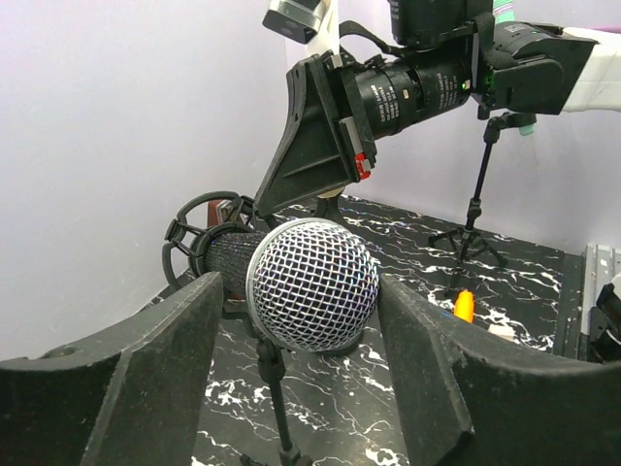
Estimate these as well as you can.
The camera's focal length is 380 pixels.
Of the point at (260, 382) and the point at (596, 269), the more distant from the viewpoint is the point at (596, 269).
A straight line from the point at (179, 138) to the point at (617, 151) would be 0.815 m long.
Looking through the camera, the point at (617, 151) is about 0.680 m away.
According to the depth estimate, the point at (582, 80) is 0.301 m from the camera.
